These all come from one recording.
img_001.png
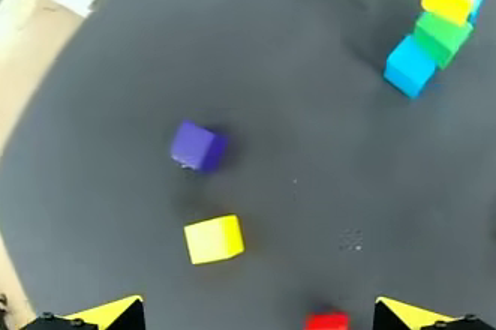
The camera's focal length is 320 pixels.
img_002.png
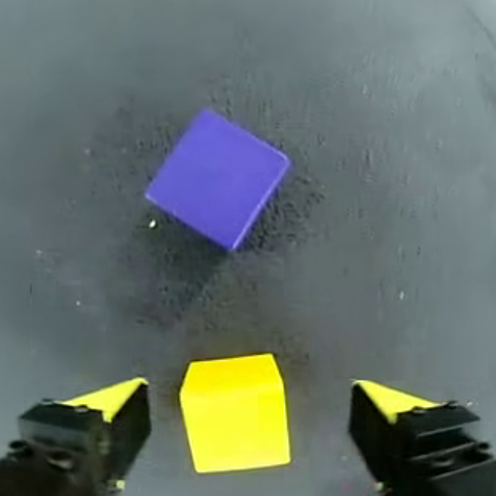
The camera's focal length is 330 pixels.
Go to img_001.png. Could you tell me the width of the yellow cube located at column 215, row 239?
About 43 millimeters, judging by the image.
